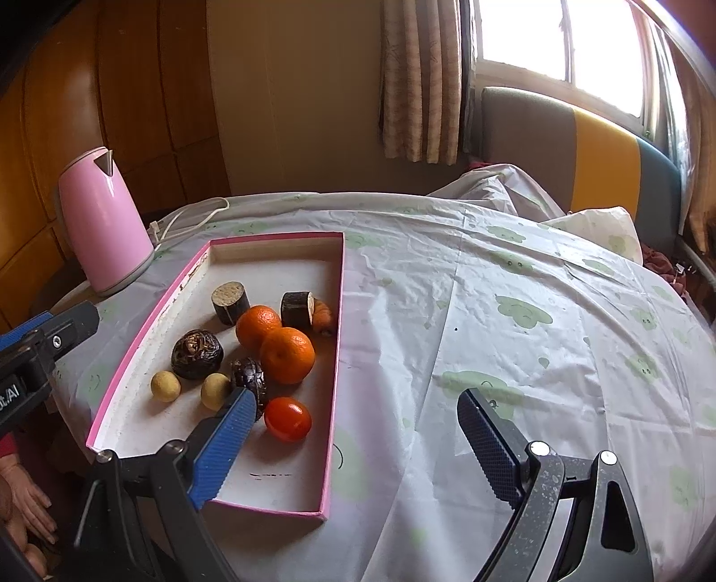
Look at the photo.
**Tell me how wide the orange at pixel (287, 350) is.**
It's about 1.5 inches across.

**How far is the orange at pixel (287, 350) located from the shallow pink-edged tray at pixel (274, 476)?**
About 3.3 inches, straight-line.

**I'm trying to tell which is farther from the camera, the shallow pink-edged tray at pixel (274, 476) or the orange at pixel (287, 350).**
Farther: the orange

